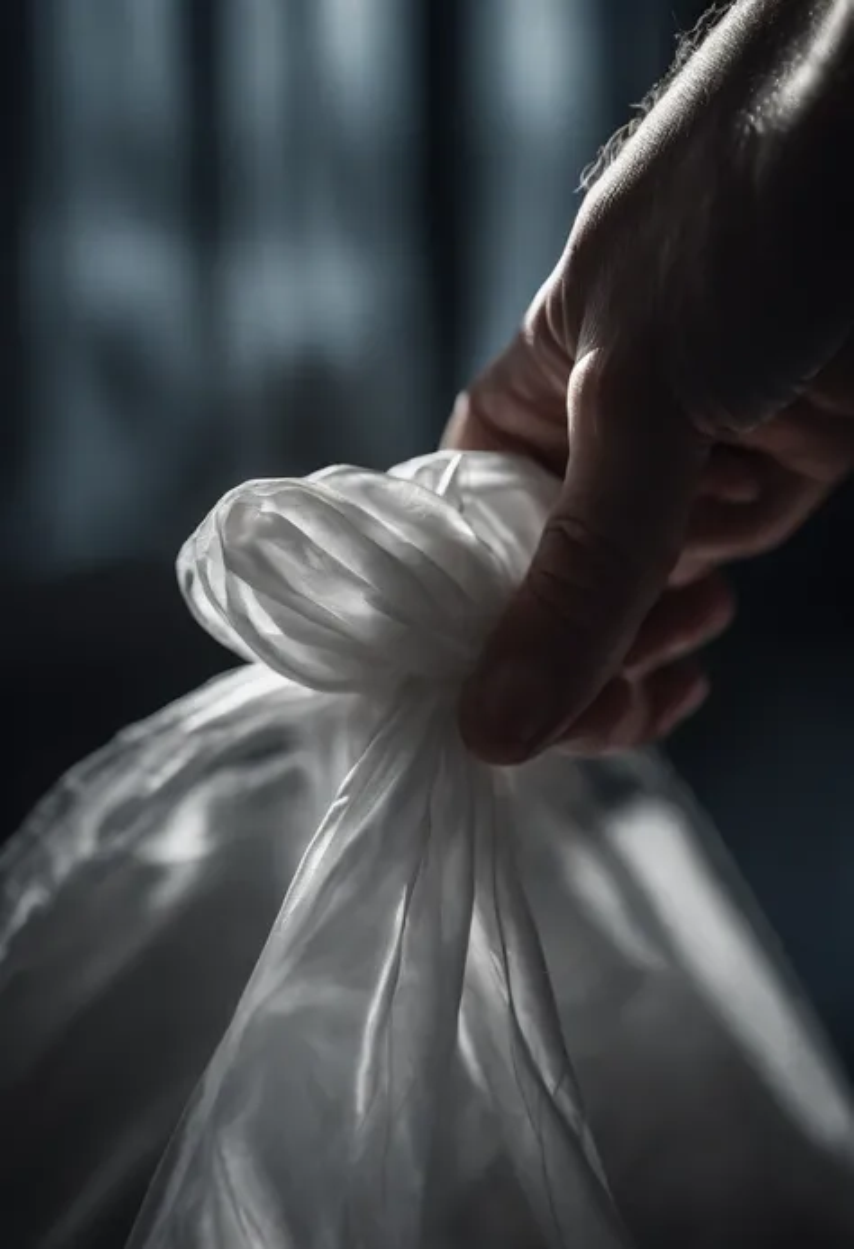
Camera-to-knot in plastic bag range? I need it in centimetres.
37.4 centimeters
